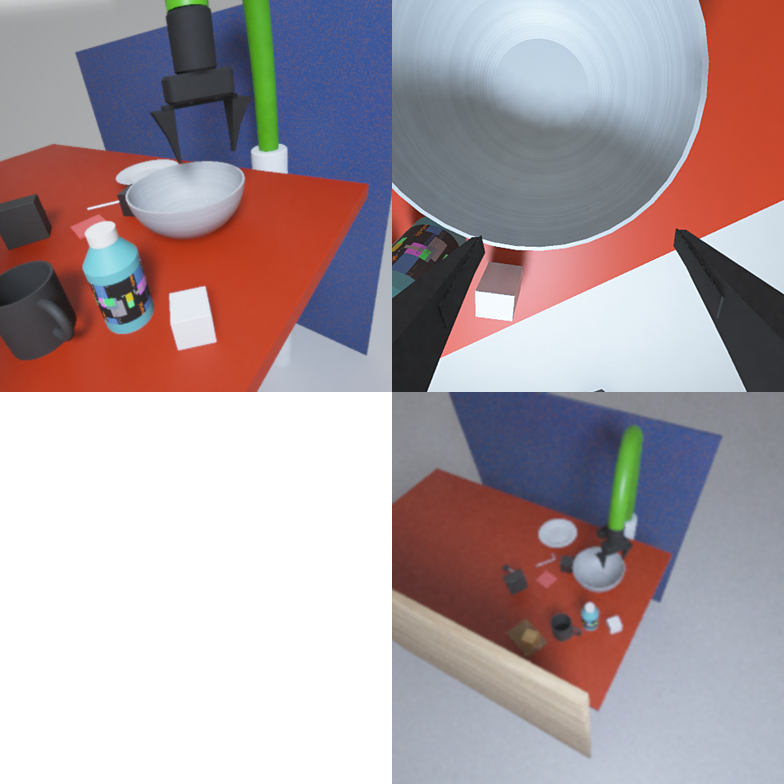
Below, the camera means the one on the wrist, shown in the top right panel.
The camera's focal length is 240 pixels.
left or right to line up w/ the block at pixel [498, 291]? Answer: left
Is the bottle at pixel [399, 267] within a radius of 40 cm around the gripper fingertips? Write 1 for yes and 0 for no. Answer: 1
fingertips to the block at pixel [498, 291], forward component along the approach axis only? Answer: 102 mm
